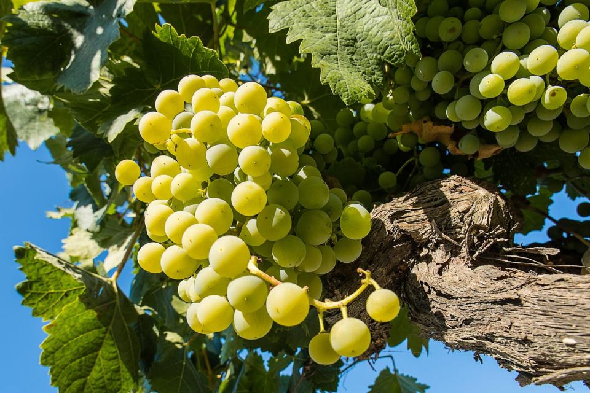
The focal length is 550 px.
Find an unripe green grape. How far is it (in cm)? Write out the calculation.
Pixel: (350, 337)
Endpoints: (330, 335), (370, 339)
Apparent span = √((370 − 330)² + (339 − 335)²) = 40 px
Physical span ≈ 1.5 cm
Distance from the camera = focal length × physical span ÷ apparent span = 550 × 1.5 ÷ 40 = 20.6 cm
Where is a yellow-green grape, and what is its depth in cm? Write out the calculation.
Pixel: (287, 304)
Endpoints: (276, 285), (298, 323)
Apparent span = √((298 − 276)² + (323 − 285)²) = 44 px
Physical span ≈ 1.7 cm
Distance from the camera = focal length × physical span ÷ apparent span = 550 × 1.7 ÷ 44 = 21.2 cm
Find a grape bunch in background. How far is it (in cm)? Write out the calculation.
Pixel: (247, 215)
Endpoints: (161, 92), (343, 355)
Apparent span = √((343 − 161)² + (355 − 92)²) = 320 px
Physical span ≈ 15.2 cm
Distance from the camera = focal length × physical span ÷ apparent span = 550 × 15.2 ÷ 320 = 26.1 cm
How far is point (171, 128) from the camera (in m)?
0.290
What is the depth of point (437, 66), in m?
0.328
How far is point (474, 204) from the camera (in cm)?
29.9
